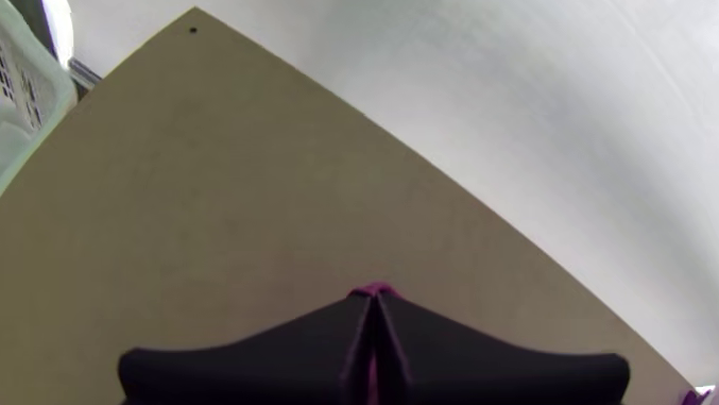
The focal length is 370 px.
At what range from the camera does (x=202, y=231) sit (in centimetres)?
22.1

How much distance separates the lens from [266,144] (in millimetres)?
261

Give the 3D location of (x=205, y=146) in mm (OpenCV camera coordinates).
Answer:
(-109, -40, 241)

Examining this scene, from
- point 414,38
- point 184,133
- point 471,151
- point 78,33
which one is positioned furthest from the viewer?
point 78,33

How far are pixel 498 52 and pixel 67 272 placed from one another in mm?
351

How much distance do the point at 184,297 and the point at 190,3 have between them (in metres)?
0.320

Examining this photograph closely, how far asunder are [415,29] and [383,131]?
9.2 centimetres

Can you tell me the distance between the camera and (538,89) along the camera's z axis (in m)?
0.273

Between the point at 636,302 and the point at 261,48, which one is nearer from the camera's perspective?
the point at 261,48

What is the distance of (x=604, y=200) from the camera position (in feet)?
1.061

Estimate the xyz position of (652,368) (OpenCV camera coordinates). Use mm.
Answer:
(431, 246, 370)

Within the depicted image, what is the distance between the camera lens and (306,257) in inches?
9.58

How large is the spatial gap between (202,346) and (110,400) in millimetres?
73

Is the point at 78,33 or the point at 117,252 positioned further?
the point at 78,33

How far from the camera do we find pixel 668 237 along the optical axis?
0.311 metres

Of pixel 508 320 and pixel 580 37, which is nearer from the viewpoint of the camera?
pixel 580 37

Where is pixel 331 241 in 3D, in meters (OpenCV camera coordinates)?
(-0.019, 0.027, 0.255)

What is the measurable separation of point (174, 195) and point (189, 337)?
9.2cm

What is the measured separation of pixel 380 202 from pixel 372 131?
64 mm

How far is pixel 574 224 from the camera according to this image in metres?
0.367

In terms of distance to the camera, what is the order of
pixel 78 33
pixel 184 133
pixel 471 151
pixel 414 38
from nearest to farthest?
pixel 184 133 < pixel 414 38 < pixel 471 151 < pixel 78 33

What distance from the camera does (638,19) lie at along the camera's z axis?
0.608 ft

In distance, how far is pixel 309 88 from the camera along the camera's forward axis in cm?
29.3
